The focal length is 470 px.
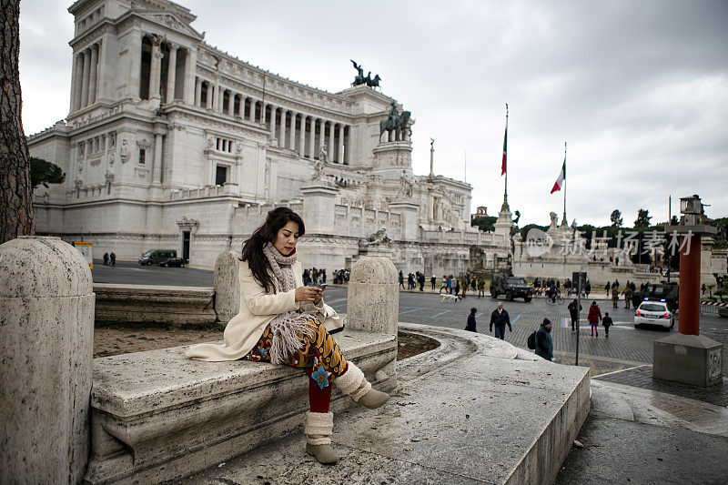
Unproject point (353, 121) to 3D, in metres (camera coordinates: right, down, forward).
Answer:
(-1.72, -19.93, 77.62)

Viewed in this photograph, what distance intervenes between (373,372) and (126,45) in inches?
2177

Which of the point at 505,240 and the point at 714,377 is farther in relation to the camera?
the point at 505,240

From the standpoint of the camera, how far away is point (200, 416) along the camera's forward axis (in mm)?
2852

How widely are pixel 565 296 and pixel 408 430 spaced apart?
30.6 metres

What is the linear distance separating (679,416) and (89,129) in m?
51.0

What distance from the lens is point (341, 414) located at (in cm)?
414

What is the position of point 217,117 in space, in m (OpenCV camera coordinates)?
(-13.75, -11.66, 44.09)

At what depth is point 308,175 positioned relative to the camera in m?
57.5

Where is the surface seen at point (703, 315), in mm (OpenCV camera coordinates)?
(16755, 3589, 23234)

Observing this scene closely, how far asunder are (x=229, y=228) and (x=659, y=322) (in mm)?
26598

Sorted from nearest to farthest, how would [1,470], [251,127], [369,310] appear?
[1,470], [369,310], [251,127]

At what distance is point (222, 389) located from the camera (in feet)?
9.65

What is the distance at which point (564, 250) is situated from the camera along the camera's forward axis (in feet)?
131

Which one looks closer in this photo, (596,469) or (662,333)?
(596,469)

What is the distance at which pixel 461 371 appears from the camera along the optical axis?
595cm

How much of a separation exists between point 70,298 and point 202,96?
67732 mm

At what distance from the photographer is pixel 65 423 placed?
252cm

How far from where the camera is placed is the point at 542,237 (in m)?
40.2

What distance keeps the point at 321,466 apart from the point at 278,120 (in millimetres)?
76007

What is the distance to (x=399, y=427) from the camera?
12.5ft

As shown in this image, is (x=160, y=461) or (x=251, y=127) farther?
(x=251, y=127)

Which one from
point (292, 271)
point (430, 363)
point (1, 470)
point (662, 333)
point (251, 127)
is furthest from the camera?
point (251, 127)
